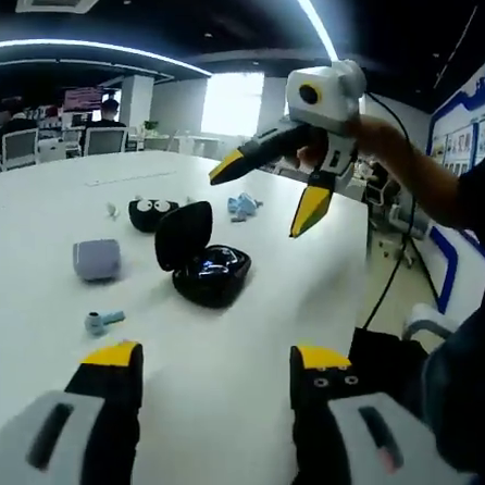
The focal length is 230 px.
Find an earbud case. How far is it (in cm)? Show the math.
Location: (208, 275)
Opposite edges: (168, 213), (233, 300)
Apparent size = √((233 − 168)² + (300 − 213)²) = 109 px
True size ≈ 9.7 cm
Depth = focal length × true size ÷ apparent size = 230 × 9.7 ÷ 109 = 20.5 cm
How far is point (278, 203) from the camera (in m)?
0.518
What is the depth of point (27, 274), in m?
0.180
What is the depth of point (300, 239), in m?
0.349
